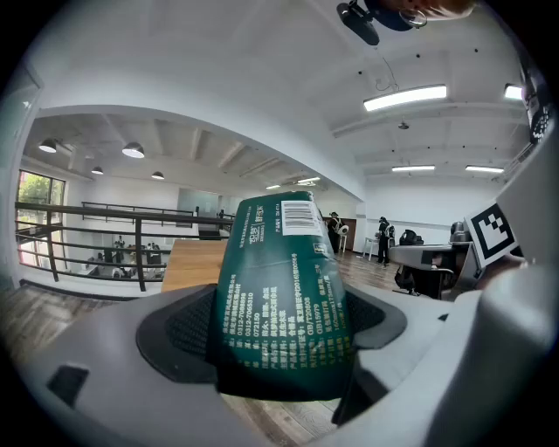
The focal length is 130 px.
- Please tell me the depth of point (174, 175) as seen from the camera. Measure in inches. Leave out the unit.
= 194.5
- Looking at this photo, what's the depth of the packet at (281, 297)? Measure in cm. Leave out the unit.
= 7.0
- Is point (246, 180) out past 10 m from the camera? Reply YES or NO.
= NO
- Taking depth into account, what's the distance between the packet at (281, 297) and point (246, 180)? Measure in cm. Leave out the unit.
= 770.7
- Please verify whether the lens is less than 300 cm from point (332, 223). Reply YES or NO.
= NO
